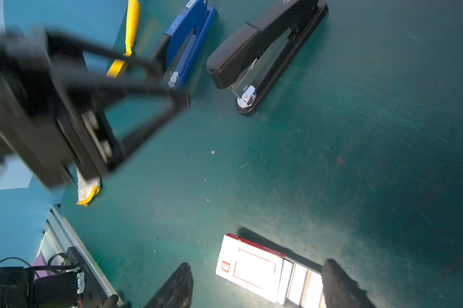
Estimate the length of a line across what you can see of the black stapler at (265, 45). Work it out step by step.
Physical span: about 6.8 cm
Edge pixels: (241, 27), (290, 63)
Span in pixels = sqrt((290 - 241)^2 + (63 - 27)^2) = 61 px
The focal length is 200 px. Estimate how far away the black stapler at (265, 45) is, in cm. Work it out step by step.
Distance from the camera = focal length * physical span / span in pixels = 200 * 6.8 / 61 = 22.3 cm
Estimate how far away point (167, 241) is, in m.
0.289
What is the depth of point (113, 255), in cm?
35.7
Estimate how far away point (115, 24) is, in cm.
58.2
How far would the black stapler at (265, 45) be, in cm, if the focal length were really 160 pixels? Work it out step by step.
Distance from the camera = focal length * physical span / span in pixels = 160 * 6.8 / 61 = 17.8 cm
